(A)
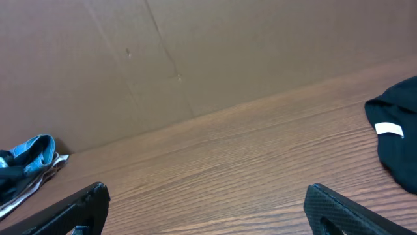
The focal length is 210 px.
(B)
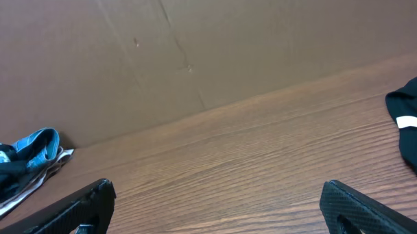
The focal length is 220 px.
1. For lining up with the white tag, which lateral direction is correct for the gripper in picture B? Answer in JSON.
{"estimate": "right"}
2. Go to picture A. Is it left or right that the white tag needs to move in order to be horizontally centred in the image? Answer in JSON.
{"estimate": "left"}
